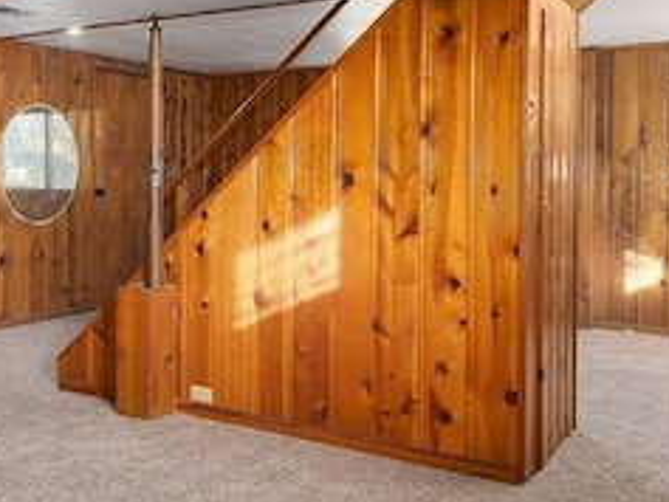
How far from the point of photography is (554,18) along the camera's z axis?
4.17 m

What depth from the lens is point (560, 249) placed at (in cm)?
439

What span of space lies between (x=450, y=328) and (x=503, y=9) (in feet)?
4.45

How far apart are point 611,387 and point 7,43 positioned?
4.89 metres

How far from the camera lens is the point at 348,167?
13.4ft

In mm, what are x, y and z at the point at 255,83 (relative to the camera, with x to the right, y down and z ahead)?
(-834, -1745, 8906)

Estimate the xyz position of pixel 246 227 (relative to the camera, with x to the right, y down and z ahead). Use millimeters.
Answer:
(-452, -123, 4361)

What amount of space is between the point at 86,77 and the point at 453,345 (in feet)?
15.9

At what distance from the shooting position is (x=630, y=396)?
17.9ft

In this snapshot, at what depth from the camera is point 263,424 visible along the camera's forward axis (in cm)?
431

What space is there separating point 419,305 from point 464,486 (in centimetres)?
75

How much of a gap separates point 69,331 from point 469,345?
3855mm

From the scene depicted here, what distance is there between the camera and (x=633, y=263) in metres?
7.54

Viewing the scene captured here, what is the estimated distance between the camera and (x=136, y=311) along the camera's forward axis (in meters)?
4.34

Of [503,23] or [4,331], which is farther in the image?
[4,331]

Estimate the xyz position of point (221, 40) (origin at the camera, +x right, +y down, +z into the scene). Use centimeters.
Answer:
(-87, -162, 654)

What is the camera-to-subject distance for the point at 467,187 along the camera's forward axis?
3891 millimetres

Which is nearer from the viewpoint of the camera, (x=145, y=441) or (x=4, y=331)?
(x=145, y=441)

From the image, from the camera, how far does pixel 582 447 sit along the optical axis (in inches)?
174

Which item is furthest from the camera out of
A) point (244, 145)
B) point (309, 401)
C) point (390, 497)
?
point (244, 145)

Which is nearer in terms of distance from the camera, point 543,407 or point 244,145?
point 543,407

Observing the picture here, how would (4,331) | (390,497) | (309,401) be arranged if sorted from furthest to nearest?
(4,331) → (309,401) → (390,497)

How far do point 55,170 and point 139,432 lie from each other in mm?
3802
